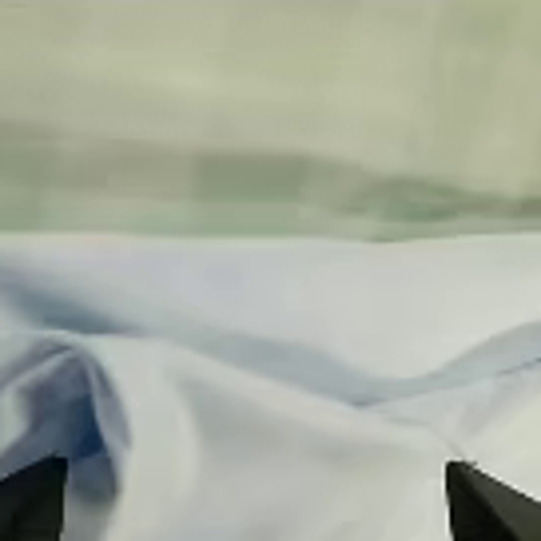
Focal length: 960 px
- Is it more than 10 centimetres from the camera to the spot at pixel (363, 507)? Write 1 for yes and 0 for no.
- 1
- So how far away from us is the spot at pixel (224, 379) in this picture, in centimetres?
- Approximately 26.6 centimetres.
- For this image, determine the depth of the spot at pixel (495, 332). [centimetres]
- 37.2 centimetres from the camera.
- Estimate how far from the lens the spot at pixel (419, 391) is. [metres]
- Looks like 0.347 metres.
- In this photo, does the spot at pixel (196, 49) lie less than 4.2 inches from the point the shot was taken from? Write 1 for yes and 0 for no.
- 0
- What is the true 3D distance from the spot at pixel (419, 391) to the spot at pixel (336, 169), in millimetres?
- approx 114 millimetres
